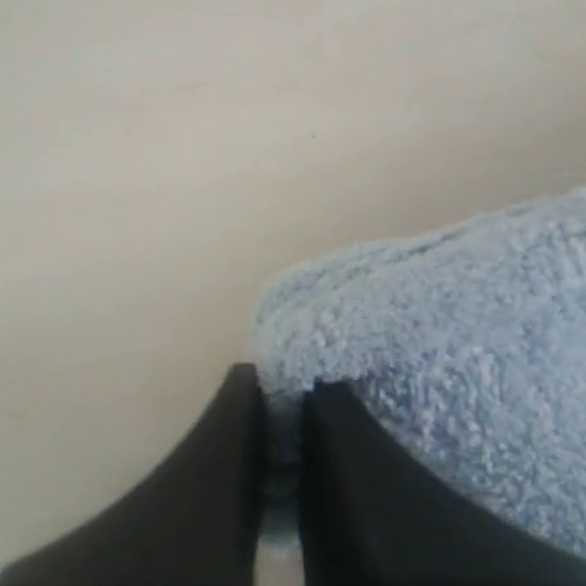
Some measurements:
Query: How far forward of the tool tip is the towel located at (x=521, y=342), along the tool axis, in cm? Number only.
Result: 2.3
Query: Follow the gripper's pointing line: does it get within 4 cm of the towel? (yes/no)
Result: no
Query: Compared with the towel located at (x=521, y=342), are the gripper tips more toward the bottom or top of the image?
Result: bottom
